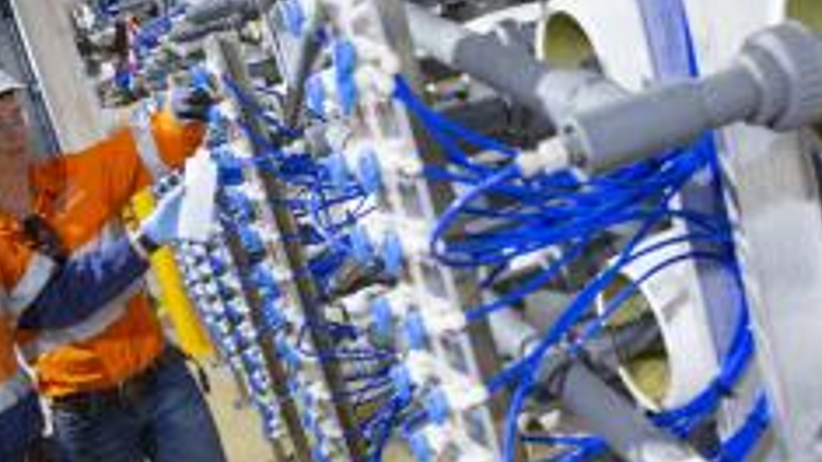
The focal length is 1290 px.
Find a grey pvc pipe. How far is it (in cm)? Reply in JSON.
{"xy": [746, 89], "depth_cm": 143.0}
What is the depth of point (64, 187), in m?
3.182
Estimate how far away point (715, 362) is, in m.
1.930
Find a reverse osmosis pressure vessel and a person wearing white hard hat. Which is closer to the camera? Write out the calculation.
Reverse osmosis pressure vessel: at (596, 29), depth ≈ 187.7 cm
Person wearing white hard hat: at (120, 379), depth ≈ 324.0 cm
Comparison: 187.7 < 324.0
Answer: reverse osmosis pressure vessel
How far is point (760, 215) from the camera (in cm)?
168.4
